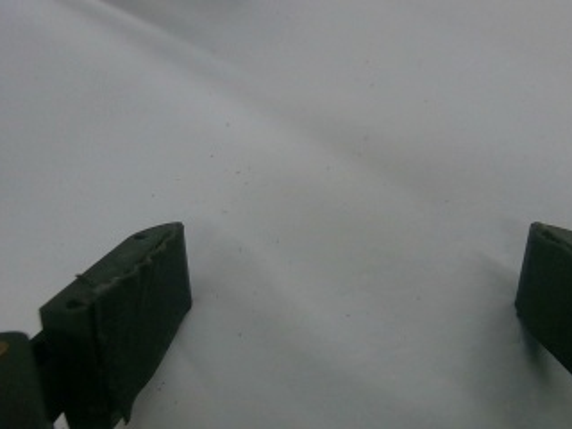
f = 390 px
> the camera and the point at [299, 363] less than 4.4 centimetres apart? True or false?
False.
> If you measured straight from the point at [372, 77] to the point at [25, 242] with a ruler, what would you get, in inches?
Best guess: 5.1 inches.
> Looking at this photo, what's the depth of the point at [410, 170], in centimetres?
Maybe 12.6 centimetres.
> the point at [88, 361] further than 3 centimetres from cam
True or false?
True.
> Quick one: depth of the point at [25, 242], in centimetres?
It's roughly 12.8 centimetres from the lens.
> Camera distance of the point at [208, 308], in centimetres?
Roughly 11.6 centimetres.
